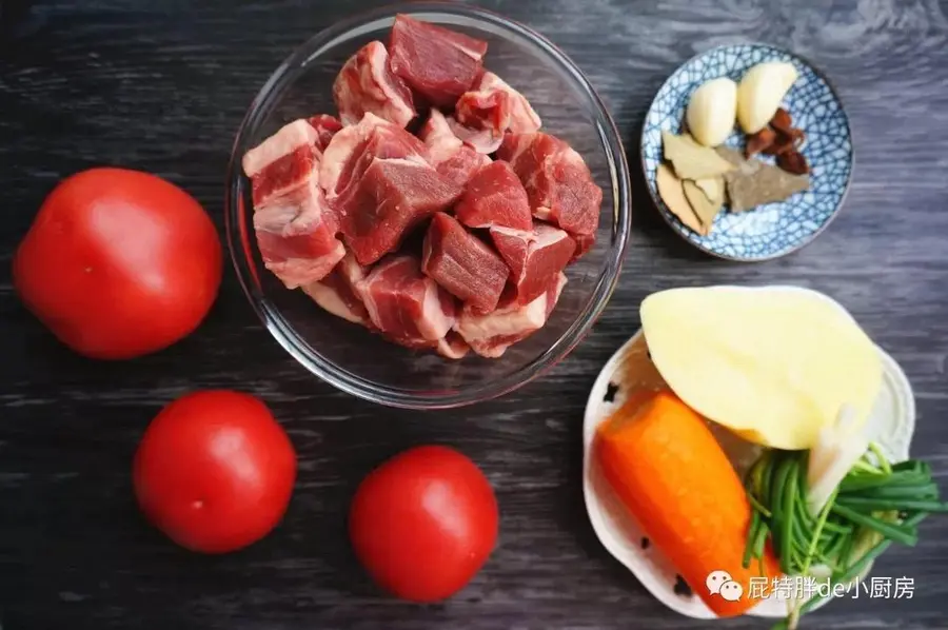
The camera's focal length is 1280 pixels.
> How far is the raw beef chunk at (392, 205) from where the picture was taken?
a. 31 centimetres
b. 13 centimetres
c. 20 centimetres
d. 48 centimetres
d
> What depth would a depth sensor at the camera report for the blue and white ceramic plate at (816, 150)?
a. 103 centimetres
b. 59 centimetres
b
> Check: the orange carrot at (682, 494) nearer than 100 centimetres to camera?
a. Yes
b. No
a
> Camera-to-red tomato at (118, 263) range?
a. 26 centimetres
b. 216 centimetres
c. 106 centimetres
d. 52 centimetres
d
